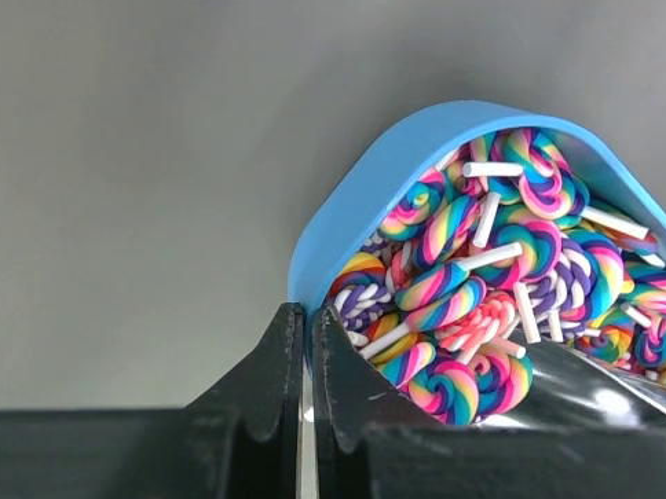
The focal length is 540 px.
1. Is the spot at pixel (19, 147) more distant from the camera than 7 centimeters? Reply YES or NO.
YES
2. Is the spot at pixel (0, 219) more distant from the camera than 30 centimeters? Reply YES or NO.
NO
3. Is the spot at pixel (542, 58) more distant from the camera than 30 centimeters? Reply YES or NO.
NO
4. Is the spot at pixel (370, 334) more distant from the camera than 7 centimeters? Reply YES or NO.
YES
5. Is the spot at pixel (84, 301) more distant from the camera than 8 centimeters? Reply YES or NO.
YES
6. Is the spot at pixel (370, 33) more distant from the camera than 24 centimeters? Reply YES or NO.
NO
